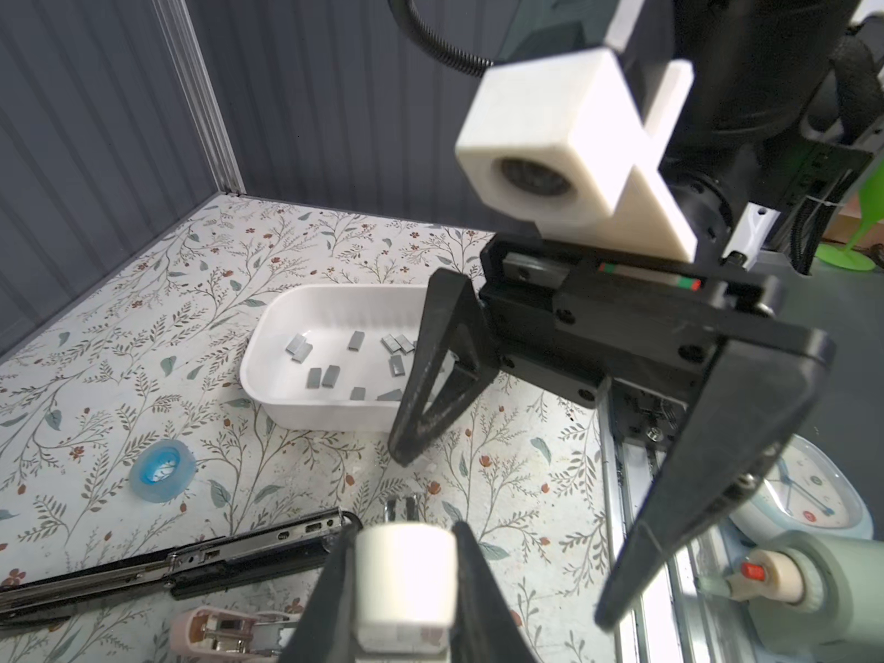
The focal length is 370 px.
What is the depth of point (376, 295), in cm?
45.4
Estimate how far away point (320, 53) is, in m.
0.607
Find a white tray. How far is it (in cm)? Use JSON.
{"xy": [322, 311], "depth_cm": 47.2}
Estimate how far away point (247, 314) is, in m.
0.516
